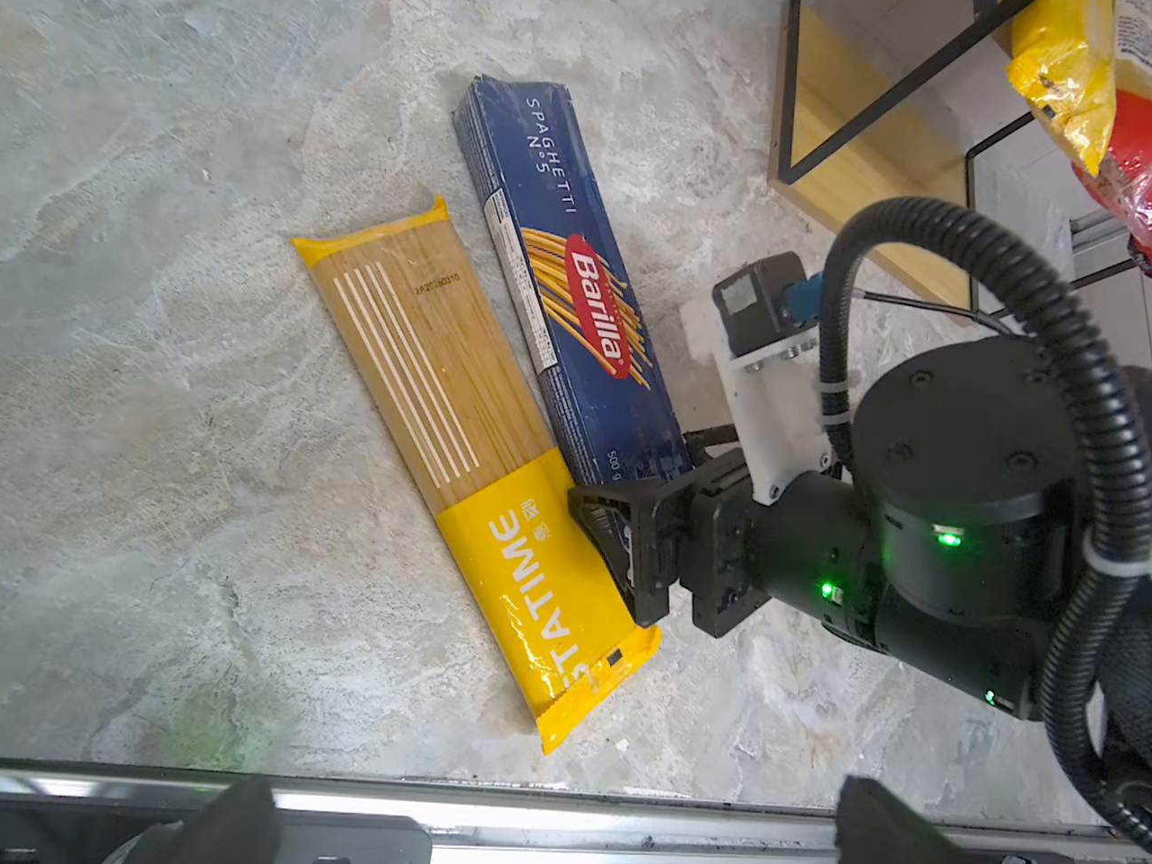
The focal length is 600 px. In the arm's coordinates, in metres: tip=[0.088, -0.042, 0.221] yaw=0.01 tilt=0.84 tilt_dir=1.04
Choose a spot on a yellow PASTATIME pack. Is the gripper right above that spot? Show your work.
Yellow PASTATIME pack: at (570, 637)
Going straight down, the gripper lands at: (330, 666)
Offset right in the image ≈ 0.113 m
Offset up in the image ≈ 0.010 m
Image right, in the arm's axes = (cos(yaw), sin(yaw)) = (cos(0.01), sin(0.01)) = (1.000, 0.010)
Image up, in the arm's axes = (-sin(yaw), cos(yaw)) = (-0.010, 1.000)
Move = offset right × image right + offset up × image up = 0.113 × (1.000, 0.010) + 0.010 × (-0.010, 1.000) = (0.113, 0.011) m
Target = tip + move = (0.088, -0.042) + (0.113, 0.011) = (0.201, -0.031) m
Length of the move = √(0.113² + 0.011²) = 0.114 m
Lined up (within 0.02 m)? 0.114 ≥ 0.02, so no
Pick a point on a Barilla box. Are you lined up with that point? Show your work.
Barilla box: at (581, 319)
Going straight down, the gripper lands at: (330, 666)
Offset right in the image ≈ 0.119 m
Offset up in the image ≈ 0.175 m
Image right, in the arm's axes = (cos(yaw), sin(yaw)) = (cos(0.01), sin(0.01)) = (1.000, 0.010)
Image up, in the arm's axes = (-sin(yaw), cos(yaw)) = (-0.010, 1.000)
Move = offset right × image right + offset up × image up = 0.119 × (1.000, 0.010) + 0.175 × (-0.010, 1.000) = (0.117, 0.176) m
Target = tip + move = (0.088, -0.042) + (0.117, 0.176) = (0.205, 0.134) m
Length of the move = √(0.117² + 0.176²) = 0.211 m
Lined up (within 0.02 m)? 0.211 ≥ 0.02, so no
